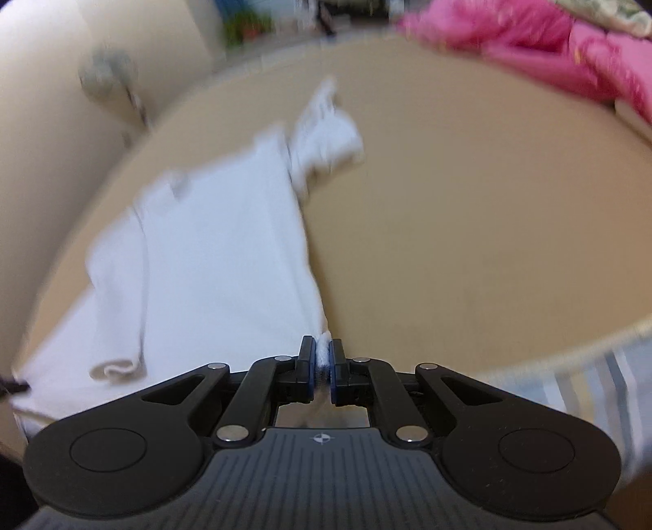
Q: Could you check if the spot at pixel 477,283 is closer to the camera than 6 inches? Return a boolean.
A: False
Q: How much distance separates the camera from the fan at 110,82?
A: About 54.9 inches.
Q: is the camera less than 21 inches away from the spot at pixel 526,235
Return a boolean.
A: True
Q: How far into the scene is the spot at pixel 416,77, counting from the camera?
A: About 26.8 inches.
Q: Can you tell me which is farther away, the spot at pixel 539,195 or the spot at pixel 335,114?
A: The spot at pixel 335,114.
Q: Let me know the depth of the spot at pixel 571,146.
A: About 15.2 inches.
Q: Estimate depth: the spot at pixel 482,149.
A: About 16.6 inches.
